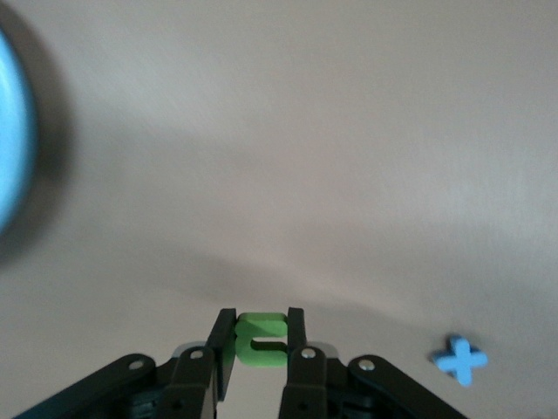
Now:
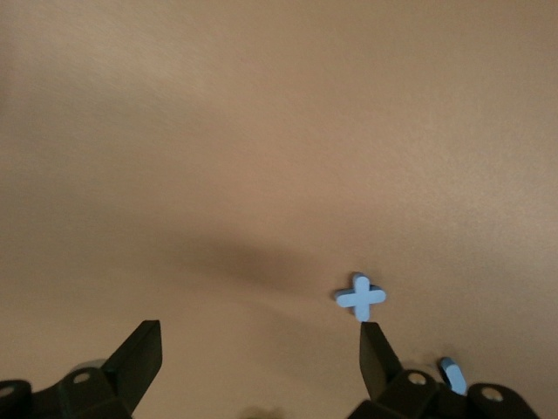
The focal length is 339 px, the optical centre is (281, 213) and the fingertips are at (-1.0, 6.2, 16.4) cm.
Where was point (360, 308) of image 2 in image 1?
[461, 370]
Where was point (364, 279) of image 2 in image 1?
[463, 341]
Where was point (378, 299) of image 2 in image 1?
[480, 362]
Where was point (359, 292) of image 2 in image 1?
[459, 354]
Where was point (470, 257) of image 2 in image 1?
out of view
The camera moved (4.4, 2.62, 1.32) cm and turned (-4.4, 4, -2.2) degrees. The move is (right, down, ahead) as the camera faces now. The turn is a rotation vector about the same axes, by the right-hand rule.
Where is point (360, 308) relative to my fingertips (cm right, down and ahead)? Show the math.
Match in image 1: (461, 370)
Lens distortion: small
Corrected for the turn = (461, 370) rotated by (4.4, -4, 2.2) degrees = (421, 341)
Disparity in x = 421 - 360 = 61 px
Pixels from centre = 421 - 281 = 140 px
Depth = (focal length * move right - pixels from centre * move ahead) / disparity = (339 * 4.4 - 140 * 1.32) / 61 = (1491.6 - 184.8) / 61 = 1306.8 / 61 = 21.4 cm
Right of the camera = (x - centre x) * depth / focal length = (360 - 281) * 21.4 / 339 = 5.0 cm
Down from the camera = (y - centre y) * depth / focal length = (308 - 213) * 21.4 / 339 = 6.0 cm
From the fingertips = (right, down, depth) - fingertips = (5.0, 6.0, 21.4) - (-1.0, 6.2, 16.4) = (6.0, -0.2, 5.0) cm
If I closed now, would that point be between the fingertips? no
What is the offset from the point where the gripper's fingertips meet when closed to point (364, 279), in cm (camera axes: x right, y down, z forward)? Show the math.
Match in image 1: (463, 341)
Lens distortion: small
Corrected for the turn = (463, 341) rotated by (4.4, -4, 2.2) degrees = (425, 314)
Disparity in x = 425 - 364 = 61 px
Pixels from centre = 425 - 281 = 144 px
Depth = (focal length * move right - pixels from centre * move ahead) / disparity = (339 * 4.4 - 144 * 1.32) / 61 = (1491.6 - 190.08) / 61 = 1301.52 / 61 = 21.3 cm
Right of the camera = (x - centre x) * depth / focal length = (364 - 281) * 21.3 / 339 = 5.2 cm
Down from the camera = (y - centre y) * depth / focal length = (279 - 213) * 21.3 / 339 = 4.1 cm
From the fingertips = (right, down, depth) - fingertips = (5.2, 4.1, 21.3) - (-1.0, 6.2, 16.4) = (6.2, -2.1, 4.9) cm
If I closed now, would that point be between the fingertips? no
